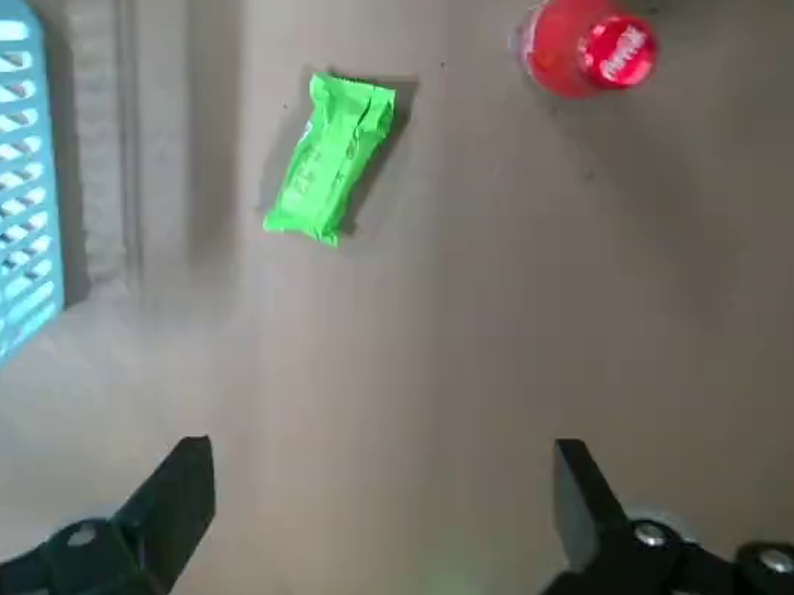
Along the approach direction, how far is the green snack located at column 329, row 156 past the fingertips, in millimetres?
Estimated 247 mm.

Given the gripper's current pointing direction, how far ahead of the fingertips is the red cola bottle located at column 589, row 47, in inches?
Still 3.3 in.

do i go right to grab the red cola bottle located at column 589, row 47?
Yes

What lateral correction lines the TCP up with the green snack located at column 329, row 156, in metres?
Just about 0.053 m to the left.

